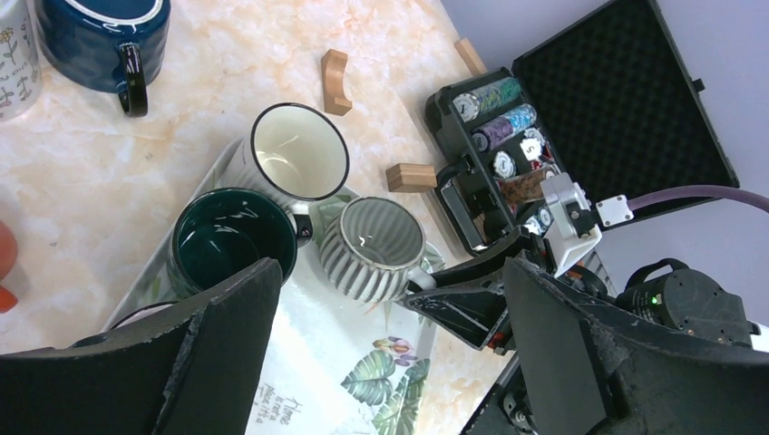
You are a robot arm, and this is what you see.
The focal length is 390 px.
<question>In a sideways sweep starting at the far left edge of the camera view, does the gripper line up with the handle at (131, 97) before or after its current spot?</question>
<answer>before</answer>
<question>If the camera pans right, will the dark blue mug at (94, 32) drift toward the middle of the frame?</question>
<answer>no</answer>
